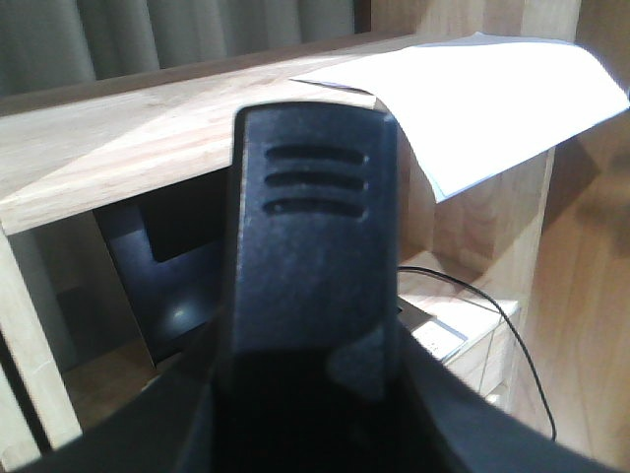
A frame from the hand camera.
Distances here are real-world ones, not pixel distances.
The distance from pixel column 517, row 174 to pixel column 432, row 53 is 23 cm.
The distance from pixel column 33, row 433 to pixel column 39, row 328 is 7 cm.
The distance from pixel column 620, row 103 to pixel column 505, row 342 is 37 cm.
